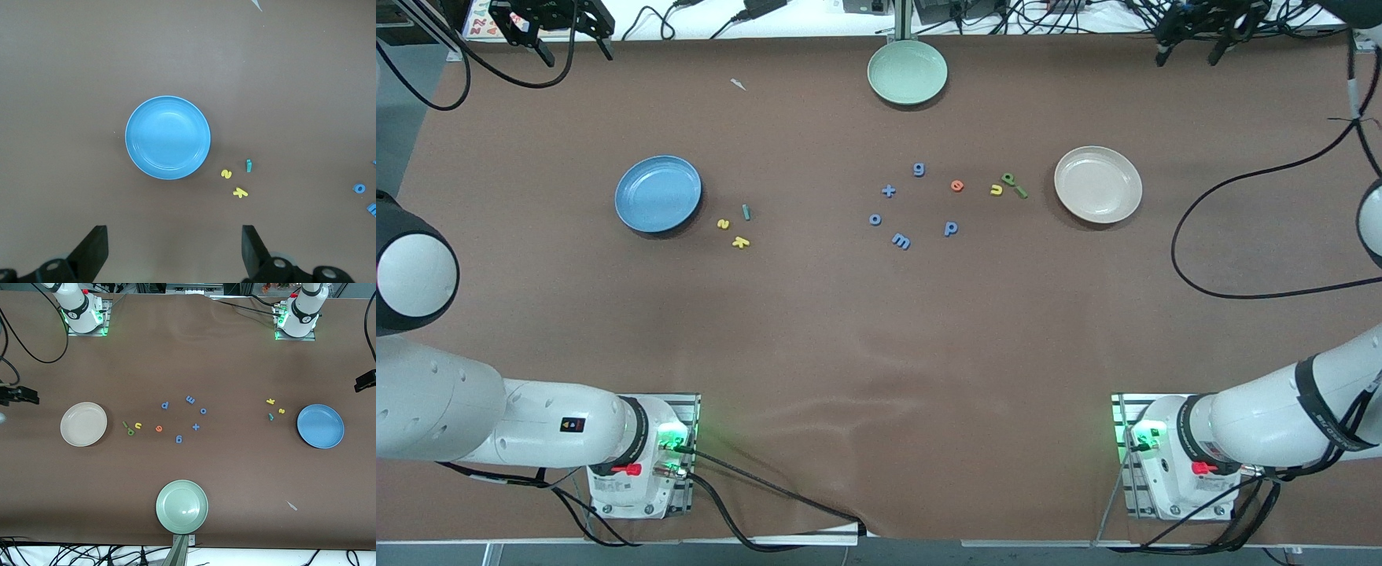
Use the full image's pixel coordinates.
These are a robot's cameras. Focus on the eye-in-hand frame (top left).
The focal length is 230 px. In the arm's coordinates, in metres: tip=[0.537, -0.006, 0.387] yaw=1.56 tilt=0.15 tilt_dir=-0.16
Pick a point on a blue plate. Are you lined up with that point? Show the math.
Blue plate: at (168, 137)
Spot straight below the gripper: (189, 130)
Error right in the image ≈ -0.050 m
Error up in the image ≈ -0.017 m
Image right, in the arm's axes = (cos(yaw), sin(yaw)) = (cos(1.56), sin(1.56)) = (0.011, 1.000)
Image up, in the arm's axes = (-sin(yaw), cos(yaw)) = (-1.000, 0.011)
Move = error right · image right + error up · image up = -0.050 · (0.011, 1.000) + (-0.017) · (-1.000, 0.011) = (0.016, -0.050) m
Goal = tip + move = (0.537, -0.006) + (0.016, -0.050) = (0.553, -0.056) m
Distance to move = √(0.016² + (-0.050)²) = 0.052 m
Lined up (within 0.02 m)? 0.052 ≥ 0.02, so no
